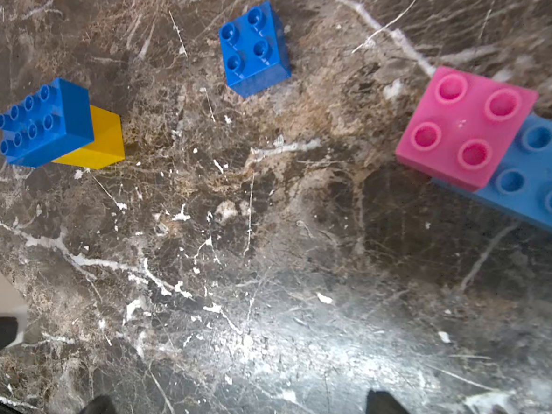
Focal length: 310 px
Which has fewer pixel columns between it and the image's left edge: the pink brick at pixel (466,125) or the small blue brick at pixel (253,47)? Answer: the small blue brick
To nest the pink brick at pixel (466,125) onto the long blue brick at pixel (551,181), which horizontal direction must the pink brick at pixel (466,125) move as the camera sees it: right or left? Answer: right
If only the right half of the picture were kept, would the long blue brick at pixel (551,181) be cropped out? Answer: no
